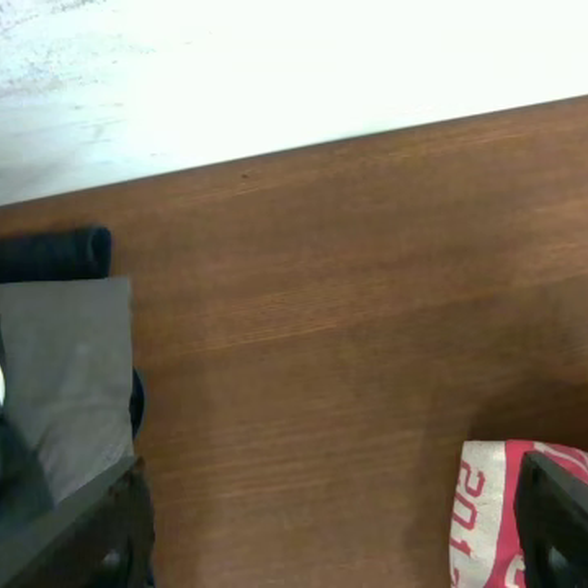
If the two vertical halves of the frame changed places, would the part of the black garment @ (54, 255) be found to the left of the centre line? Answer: no
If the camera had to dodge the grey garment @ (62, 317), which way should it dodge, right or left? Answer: right
